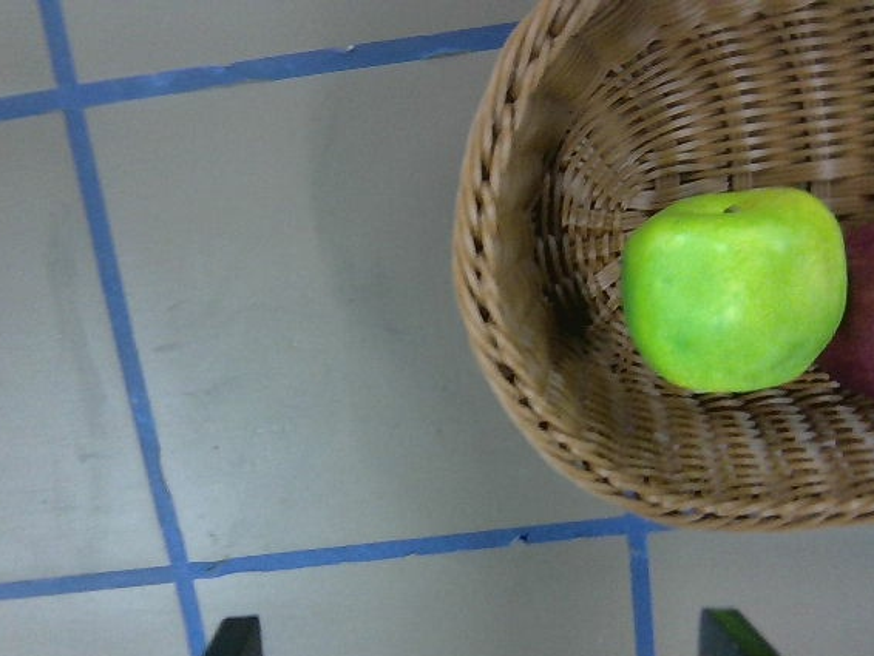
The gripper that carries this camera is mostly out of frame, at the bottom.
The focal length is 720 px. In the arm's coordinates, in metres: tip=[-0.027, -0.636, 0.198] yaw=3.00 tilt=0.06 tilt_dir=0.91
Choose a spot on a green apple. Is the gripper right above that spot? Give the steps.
Green apple: pixel (734, 277)
Where the gripper would land: (459, 424)
Gap right in the picture ~ 0.094 m
Gap up in the picture ~ 0.073 m
Picture right, in the arm's axes = (cos(yaw), sin(yaw)) = (cos(3.00), sin(3.00)) = (-0.990, 0.141)
Picture up, in the arm's axes = (-sin(yaw), cos(yaw)) = (-0.141, -0.990)
Move = gap right * picture right + gap up * picture up = 0.094 * (-0.990, 0.141) + 0.073 * (-0.141, -0.990) = (-0.103, -0.059) m
Goal = tip + move = (-0.027, -0.636) + (-0.103, -0.059) = (-0.130, -0.695) m
Length of the move = sqrt((-0.103)**2 + (-0.059)**2) = 0.119 m
Lined up (within 0.02 m)? 0.119 >= 0.02, so no
